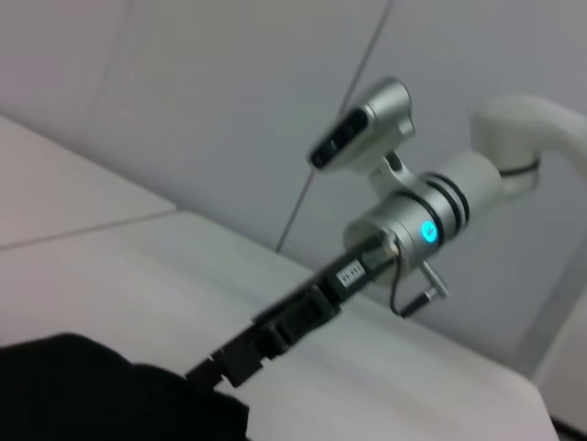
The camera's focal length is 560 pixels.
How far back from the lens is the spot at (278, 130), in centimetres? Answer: 83.3 centimetres
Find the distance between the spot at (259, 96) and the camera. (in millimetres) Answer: 831 millimetres
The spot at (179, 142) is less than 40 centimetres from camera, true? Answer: no
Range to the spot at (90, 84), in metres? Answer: 0.890 metres
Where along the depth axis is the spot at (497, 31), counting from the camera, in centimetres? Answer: 74.5 centimetres
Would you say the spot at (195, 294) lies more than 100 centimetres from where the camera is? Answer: no
